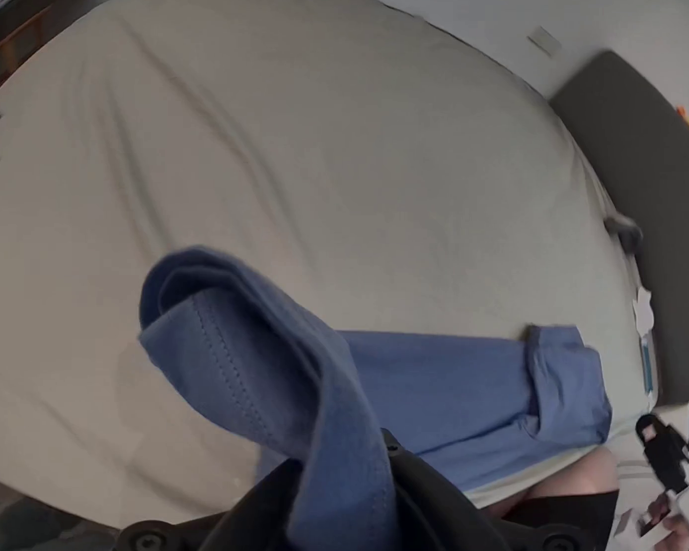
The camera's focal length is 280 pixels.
1. Tell which is farther away: pixel (505, 121) or pixel (358, 84).
[A] pixel (358, 84) [B] pixel (505, 121)
[B]
2. What distance is pixel (138, 403) from the camera at?
[A] 7.9 centimeters [B] 36.7 centimeters [C] 17.0 centimeters
[C]
3. Depth order question: does pixel (161, 498) come after pixel (481, 385) going away from the camera?
[A] Yes [B] No
[B]
4. Farther one, pixel (392, 278) or pixel (511, 139)?
[A] pixel (511, 139) [B] pixel (392, 278)
[A]
